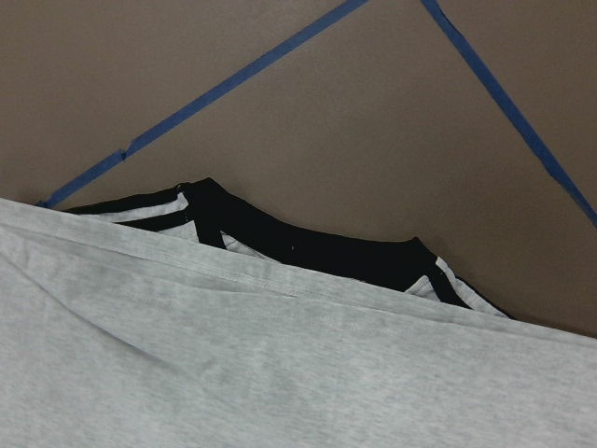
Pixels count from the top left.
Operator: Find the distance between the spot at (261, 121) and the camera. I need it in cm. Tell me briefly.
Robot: The camera is separated from the spot at (261, 121) by 33.3 cm.
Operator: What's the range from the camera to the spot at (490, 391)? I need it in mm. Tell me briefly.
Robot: In camera coordinates, the spot at (490, 391) has a depth of 286 mm.
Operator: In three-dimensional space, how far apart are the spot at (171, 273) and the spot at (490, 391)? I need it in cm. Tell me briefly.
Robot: Measured point to point, the spot at (171, 273) and the spot at (490, 391) are 23.7 cm apart.
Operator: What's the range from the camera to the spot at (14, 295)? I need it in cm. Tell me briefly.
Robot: From where the picture was taken, the spot at (14, 295) is about 33.1 cm away.
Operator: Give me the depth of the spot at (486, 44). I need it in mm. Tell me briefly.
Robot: In camera coordinates, the spot at (486, 44) has a depth of 323 mm.
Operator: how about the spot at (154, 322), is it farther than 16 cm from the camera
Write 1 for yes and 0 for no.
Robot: 1
